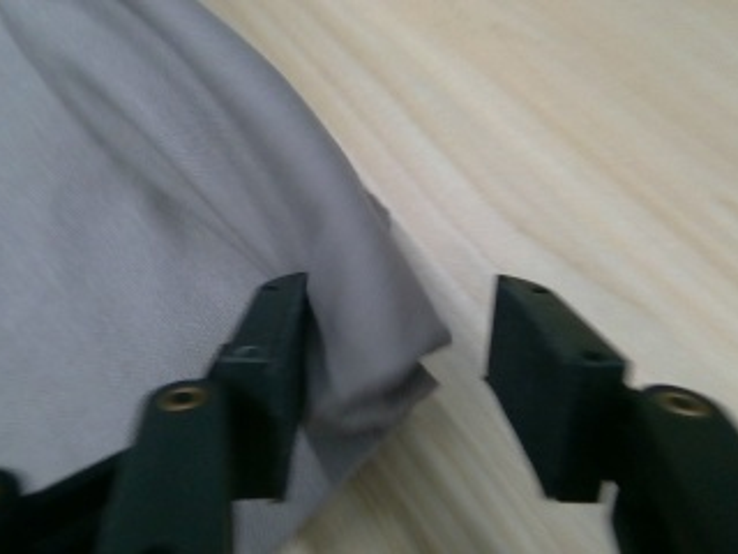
**Question:** how far away is pixel (104,190) from the cloth at (95,231)
Tell me briefly.
**Answer:** Looks like 1.7 cm.

**Question:** what's the real distance pixel (450,220) to pixel (215,301)
Tell me briefly.
**Answer:** approx 7.5 cm

**Question:** What distance separates pixel (104,190) from the camera? Tell me briefly.
**Answer:** The depth is 15.8 cm.

**Question:** Which is nearer to the camera, would you say: pixel (563,75) or the cloth at (95,231)? Tell me briefly.
**Answer:** The cloth at (95,231) is in front.

